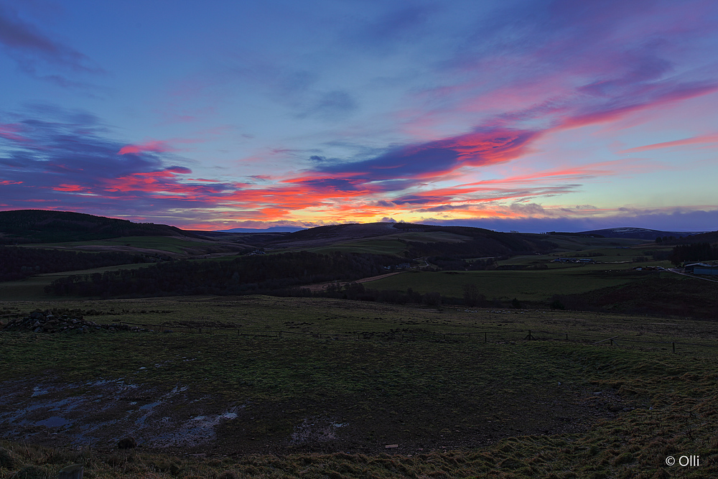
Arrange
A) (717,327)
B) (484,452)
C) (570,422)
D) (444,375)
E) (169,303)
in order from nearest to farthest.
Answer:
1. (484,452)
2. (570,422)
3. (444,375)
4. (717,327)
5. (169,303)

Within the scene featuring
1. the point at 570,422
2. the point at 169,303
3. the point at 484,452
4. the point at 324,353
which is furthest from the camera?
the point at 169,303

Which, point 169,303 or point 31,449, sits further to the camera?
point 169,303

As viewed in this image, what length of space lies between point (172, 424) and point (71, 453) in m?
4.44

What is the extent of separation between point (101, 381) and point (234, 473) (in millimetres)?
13022

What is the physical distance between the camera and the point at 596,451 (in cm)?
1138

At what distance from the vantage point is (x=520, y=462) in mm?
11008

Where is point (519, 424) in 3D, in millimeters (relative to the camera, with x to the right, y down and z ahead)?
(6339, 7289, 14094)

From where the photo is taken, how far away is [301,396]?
16.6m

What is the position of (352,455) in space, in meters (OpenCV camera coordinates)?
(-0.22, 6.88, 11.36)

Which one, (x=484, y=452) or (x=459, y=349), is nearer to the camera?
(x=484, y=452)

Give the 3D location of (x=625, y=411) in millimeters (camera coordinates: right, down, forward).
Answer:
(11016, 7116, 14734)

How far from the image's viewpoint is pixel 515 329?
35.7 metres

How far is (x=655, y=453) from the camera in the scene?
33.3 ft

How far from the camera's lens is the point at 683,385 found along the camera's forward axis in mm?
16562

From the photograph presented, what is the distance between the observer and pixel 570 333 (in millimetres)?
33719

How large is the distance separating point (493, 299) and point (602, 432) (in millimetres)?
60250

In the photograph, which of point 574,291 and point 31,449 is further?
point 574,291

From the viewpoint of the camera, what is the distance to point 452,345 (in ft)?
90.4

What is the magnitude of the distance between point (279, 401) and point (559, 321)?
40.3 meters

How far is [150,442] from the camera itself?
12367 millimetres

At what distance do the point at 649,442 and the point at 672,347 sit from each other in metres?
19.1

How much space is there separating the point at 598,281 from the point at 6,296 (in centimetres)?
12283
